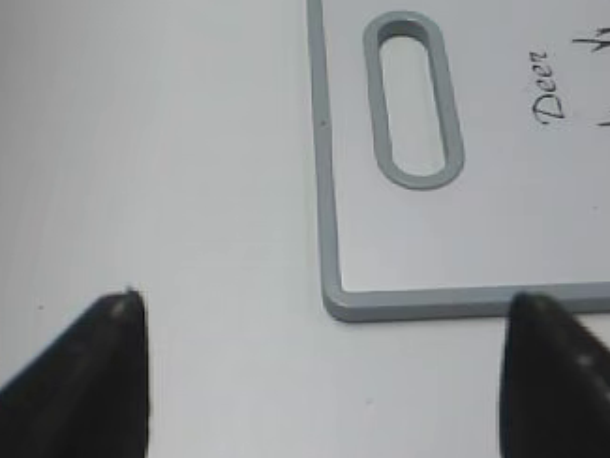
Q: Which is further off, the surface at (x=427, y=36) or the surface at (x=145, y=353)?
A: surface at (x=427, y=36)
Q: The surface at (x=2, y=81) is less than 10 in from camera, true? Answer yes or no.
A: No.
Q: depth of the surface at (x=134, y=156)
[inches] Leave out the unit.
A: 17.0
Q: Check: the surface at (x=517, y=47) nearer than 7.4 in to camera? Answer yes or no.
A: No.
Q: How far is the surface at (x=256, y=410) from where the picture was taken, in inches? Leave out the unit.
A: 14.4
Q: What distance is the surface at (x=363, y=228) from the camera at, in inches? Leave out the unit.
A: 15.8
